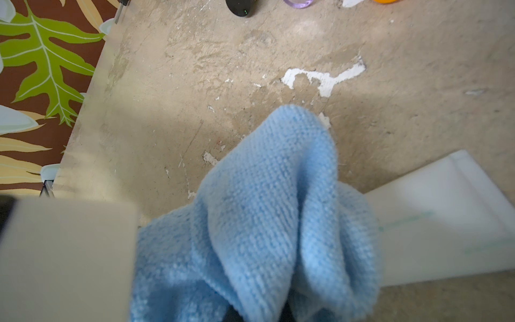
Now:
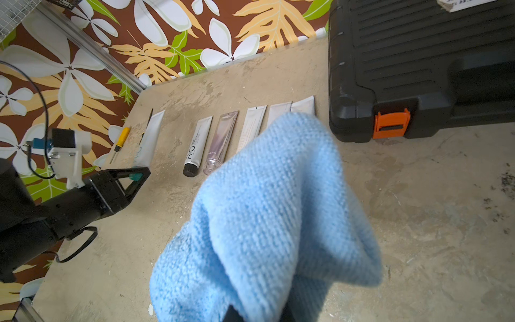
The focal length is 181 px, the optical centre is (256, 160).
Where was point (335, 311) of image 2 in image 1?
out of view
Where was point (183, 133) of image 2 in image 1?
out of view
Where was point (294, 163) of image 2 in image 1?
moved
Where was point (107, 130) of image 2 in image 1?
out of view
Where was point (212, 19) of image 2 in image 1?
out of view
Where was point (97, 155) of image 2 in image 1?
[103, 17]
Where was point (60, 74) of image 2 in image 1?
out of view
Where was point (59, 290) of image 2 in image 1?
[71, 180]
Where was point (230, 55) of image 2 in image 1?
out of view
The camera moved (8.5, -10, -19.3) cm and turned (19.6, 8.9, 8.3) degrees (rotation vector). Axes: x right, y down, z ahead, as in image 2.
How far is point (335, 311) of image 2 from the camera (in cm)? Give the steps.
In image 1: out of view, so can't triangulate
Depth ~ 22.3 cm
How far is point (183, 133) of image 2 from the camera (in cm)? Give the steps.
In image 1: out of view, so can't triangulate
Depth ~ 50.6 cm
